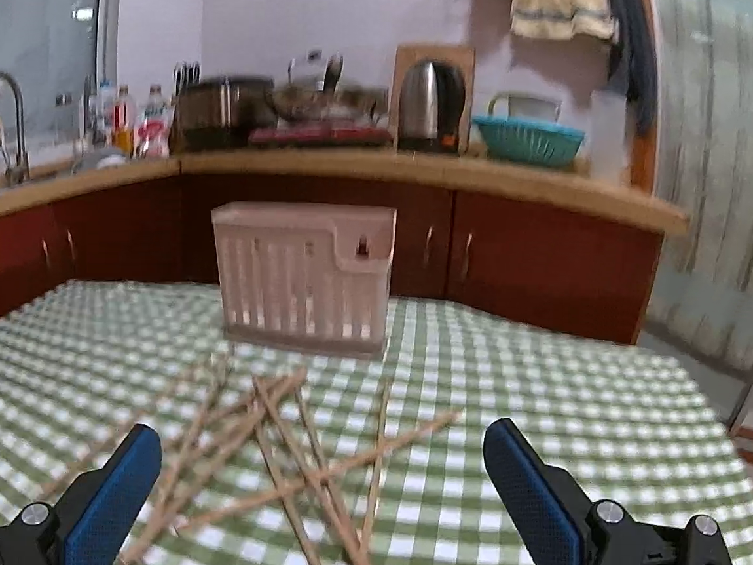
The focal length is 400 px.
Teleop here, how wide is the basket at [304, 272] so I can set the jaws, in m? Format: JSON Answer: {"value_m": 0.180}
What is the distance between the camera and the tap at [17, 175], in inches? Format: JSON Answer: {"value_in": 36.1}
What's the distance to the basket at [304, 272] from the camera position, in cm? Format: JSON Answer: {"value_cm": 39.1}
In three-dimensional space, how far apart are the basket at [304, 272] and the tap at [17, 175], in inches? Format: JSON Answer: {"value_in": 44.4}
